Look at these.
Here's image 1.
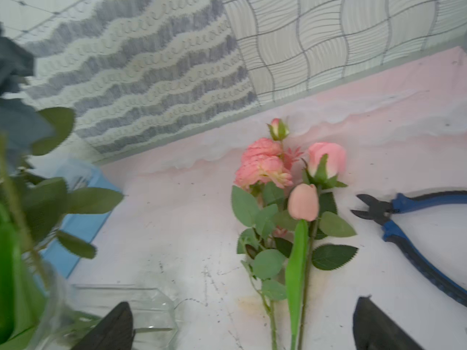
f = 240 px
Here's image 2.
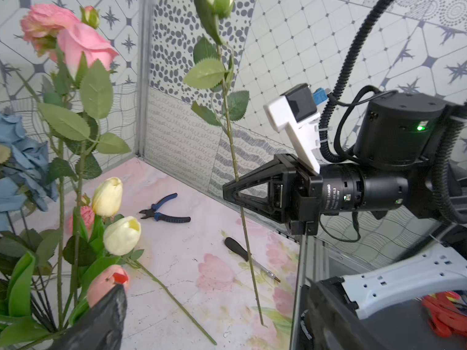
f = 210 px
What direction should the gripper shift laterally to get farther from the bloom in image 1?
left
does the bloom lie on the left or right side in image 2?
left
